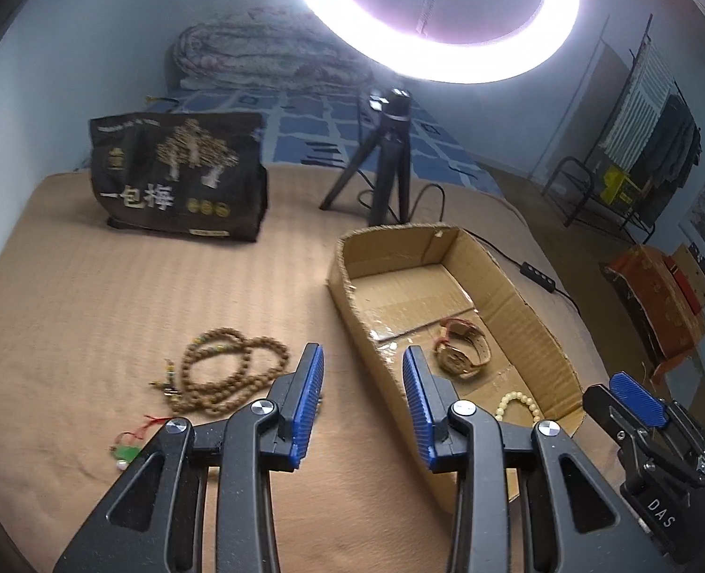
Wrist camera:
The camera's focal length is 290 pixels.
[request] Estimate how far from the lens the spot at x=352, y=338 is. Measure in cm.
[reply] 27.0 centimeters.
[request] Estimate the real-world distance between the black printed bag at x=177, y=176 and the spot at x=521, y=83. Measure in cm.
[reply] 188.0 centimeters.
[request] Tell me which of the spot at x=432, y=217 and the black printed bag at x=177, y=176 is more distant from the lens.
[reply] The spot at x=432, y=217.
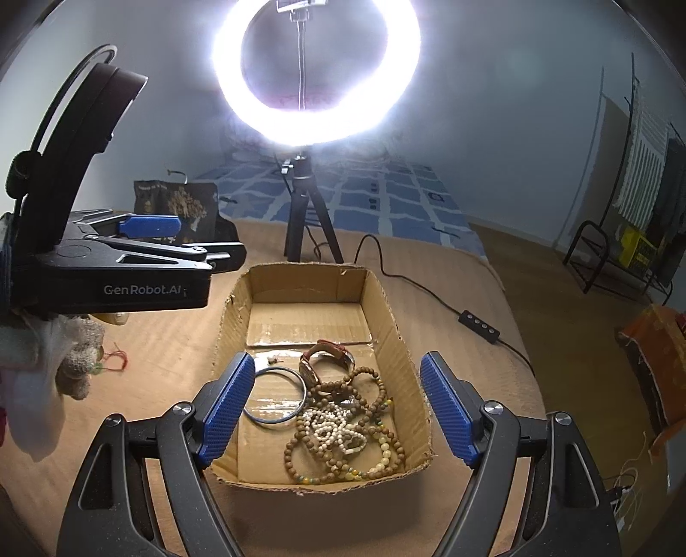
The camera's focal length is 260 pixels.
[request] Estimate how far from the lens the jewelry at x=343, y=422 is. Measure in cm.
[reply] 22.2 centimeters.
[request] Estimate the real-world distance between the spot at x=561, y=282 and the jewelry at x=343, y=422. Measure in cm.
[reply] 160.8 centimeters.
[request] Tell me which of the cardboard box at x=399, y=343 and the spot at x=339, y=325 is more distant from the lens.
[reply] The spot at x=339, y=325.
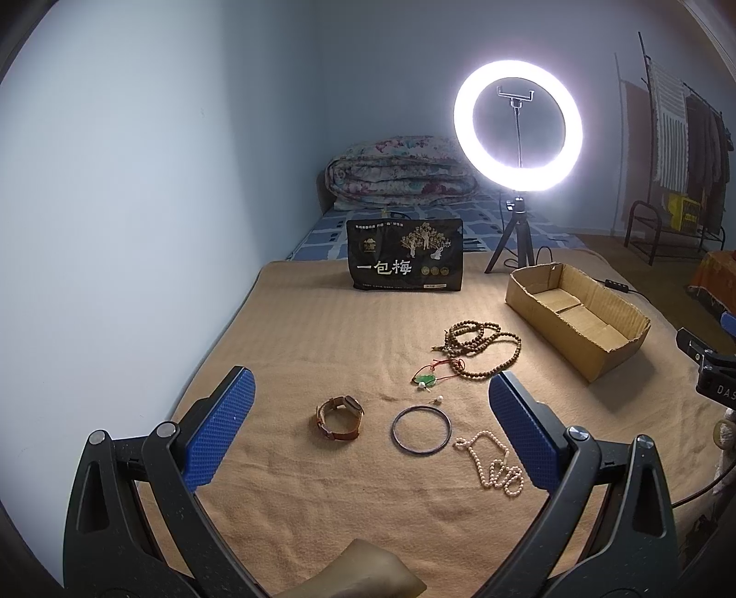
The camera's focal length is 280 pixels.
[request] Estimate how far from the lens the folded quilt at x=400, y=173 is. Measure in cm.
[reply] 119.9 centimeters.
[request] Estimate the real-world distance between the folded quilt at x=400, y=173 and the black snack bag at x=405, y=261. Measure in cm.
[reply] 78.6 centimeters.
[request] Tell me which of the brown-strap watch at x=339, y=417 and the tripod at x=518, y=127 is more distant from the lens.
[reply] The tripod.
